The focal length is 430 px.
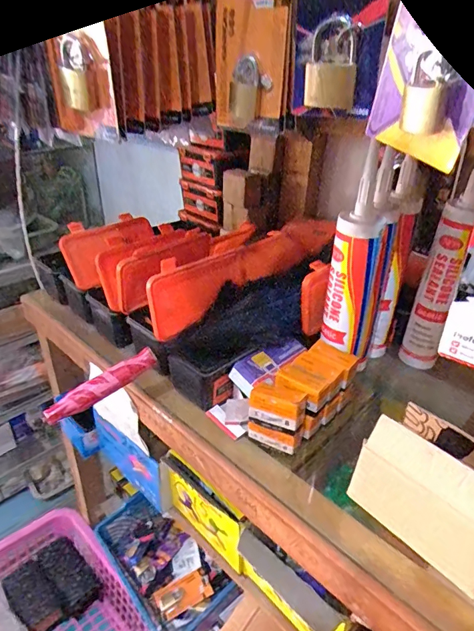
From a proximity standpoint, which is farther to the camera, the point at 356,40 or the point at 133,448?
the point at 133,448

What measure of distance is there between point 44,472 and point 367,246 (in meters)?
1.46

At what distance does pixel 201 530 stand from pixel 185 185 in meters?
0.64

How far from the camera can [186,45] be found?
38.0cm

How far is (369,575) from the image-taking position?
35.2 cm

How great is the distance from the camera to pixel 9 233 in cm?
118.0

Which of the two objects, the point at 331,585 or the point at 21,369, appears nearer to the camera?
the point at 331,585

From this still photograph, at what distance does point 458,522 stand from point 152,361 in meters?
0.31

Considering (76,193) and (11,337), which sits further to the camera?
(76,193)

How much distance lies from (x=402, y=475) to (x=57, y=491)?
1.48 meters

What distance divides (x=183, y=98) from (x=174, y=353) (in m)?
0.27

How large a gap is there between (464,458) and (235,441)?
21.9 cm

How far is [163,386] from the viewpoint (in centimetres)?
53.6

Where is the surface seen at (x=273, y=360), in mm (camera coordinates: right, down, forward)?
(42, 52, 504)

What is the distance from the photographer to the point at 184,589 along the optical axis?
0.79 m

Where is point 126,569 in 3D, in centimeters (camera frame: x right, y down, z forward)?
(-21.4, 49.1, 83.8)

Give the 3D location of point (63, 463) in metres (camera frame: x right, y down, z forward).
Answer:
(-0.602, 0.514, 1.507)

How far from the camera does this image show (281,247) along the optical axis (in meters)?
0.65

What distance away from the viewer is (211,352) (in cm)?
50.9

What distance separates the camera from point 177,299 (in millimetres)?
512

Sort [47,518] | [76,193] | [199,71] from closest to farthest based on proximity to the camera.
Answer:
[199,71] → [47,518] → [76,193]

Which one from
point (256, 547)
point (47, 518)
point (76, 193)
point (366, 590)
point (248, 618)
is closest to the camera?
point (366, 590)

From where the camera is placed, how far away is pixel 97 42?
307 mm
